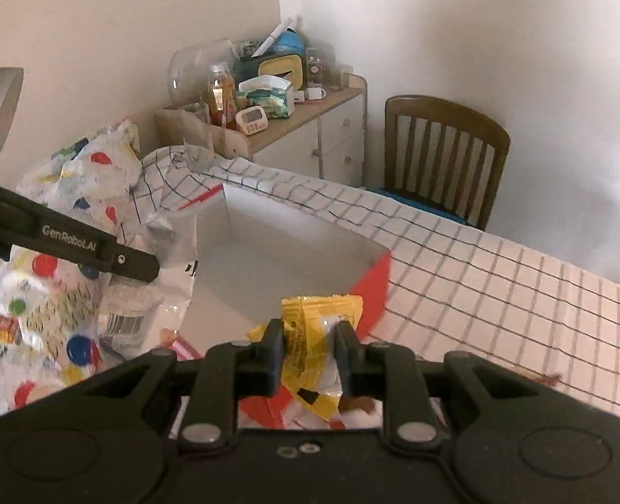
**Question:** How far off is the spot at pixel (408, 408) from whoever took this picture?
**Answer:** 6.5 cm

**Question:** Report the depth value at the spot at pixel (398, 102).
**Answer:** 108.7 cm

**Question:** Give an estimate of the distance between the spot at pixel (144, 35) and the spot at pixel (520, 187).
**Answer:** 120.9 cm

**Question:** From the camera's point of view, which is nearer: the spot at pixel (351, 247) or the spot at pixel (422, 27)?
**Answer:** the spot at pixel (351, 247)

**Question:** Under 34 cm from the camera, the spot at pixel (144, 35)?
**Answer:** no

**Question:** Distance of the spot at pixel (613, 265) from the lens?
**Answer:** 94.9 cm

